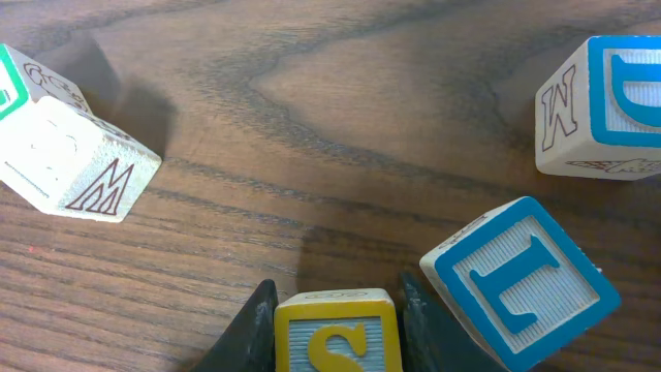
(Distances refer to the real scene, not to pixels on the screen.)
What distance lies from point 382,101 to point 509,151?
4.7cm

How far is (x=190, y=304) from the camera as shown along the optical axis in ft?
0.384

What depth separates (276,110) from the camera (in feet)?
0.423

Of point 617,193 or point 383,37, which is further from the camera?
point 383,37

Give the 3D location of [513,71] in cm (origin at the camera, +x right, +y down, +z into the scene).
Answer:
(6.7, -4.0, 11.9)

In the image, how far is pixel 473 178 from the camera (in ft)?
0.370

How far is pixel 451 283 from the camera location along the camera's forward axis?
7.8 cm

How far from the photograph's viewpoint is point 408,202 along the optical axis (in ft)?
0.374

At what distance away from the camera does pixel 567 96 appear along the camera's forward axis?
94 mm

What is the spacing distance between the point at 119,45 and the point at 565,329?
0.187 metres

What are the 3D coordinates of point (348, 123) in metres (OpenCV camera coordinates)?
(0.008, -0.022, 0.123)

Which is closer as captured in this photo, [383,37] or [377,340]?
[377,340]

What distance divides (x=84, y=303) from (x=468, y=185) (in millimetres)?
145

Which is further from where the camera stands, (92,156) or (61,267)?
(61,267)

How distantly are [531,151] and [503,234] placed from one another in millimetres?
48

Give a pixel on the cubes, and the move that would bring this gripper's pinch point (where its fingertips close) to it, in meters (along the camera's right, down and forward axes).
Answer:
(336, 331), offset (0.002, 0.000, -0.017)

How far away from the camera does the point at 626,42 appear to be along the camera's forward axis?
85 millimetres

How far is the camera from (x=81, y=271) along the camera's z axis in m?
0.126
